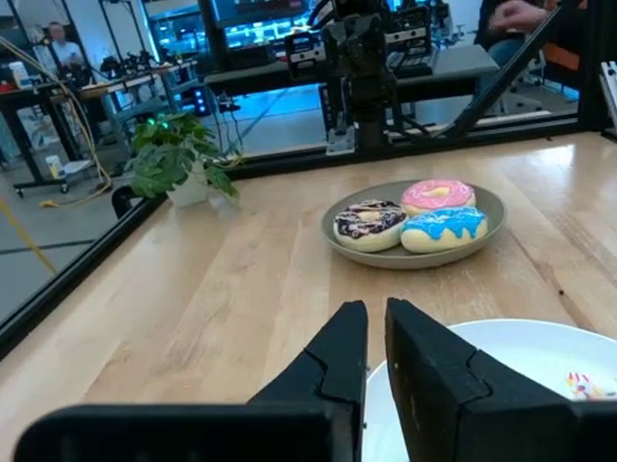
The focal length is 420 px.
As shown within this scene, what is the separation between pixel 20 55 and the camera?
328.0 centimetres

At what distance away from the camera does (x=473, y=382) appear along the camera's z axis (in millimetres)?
61

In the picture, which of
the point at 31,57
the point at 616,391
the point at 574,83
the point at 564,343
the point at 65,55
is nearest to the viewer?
the point at 616,391

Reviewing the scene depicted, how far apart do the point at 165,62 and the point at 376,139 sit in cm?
416.3

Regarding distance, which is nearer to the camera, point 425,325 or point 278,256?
point 425,325

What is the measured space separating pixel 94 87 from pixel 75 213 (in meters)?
1.141

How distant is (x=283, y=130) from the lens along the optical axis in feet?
11.829

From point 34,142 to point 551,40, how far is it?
397.5cm

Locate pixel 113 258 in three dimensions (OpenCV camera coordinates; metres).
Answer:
(-0.244, 0.035, 0.540)

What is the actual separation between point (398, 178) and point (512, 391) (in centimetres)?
57.4

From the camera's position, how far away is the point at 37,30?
362.0 centimetres

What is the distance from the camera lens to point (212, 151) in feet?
2.137

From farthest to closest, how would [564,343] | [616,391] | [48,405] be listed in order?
[48,405] > [564,343] > [616,391]

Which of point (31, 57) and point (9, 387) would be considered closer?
point (9, 387)

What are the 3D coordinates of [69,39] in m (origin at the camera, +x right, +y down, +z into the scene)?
(-2.062, -1.656, 3.741)

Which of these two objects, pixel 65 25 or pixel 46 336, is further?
pixel 65 25

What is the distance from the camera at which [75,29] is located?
150.54 inches

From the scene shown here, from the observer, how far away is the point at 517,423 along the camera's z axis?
42 millimetres

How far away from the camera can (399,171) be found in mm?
635

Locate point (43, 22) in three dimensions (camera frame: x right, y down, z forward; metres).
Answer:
(-2.240, -1.766, 3.678)

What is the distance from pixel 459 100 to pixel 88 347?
0.978 meters

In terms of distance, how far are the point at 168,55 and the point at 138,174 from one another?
13.975 ft

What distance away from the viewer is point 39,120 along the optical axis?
11.718ft
